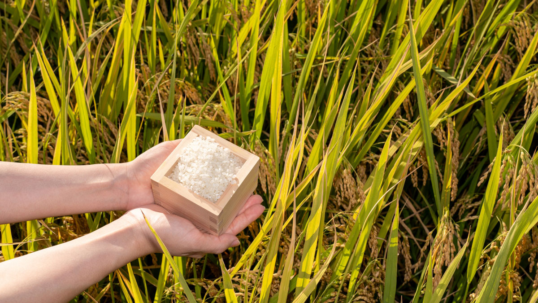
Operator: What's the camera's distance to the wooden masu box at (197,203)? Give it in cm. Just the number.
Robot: 63.3
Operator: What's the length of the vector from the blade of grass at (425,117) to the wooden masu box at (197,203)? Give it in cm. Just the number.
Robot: 24.0
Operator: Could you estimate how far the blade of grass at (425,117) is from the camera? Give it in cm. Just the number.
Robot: 61.4
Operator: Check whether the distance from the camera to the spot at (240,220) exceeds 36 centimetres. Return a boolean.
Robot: True
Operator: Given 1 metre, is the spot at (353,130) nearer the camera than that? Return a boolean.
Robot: True
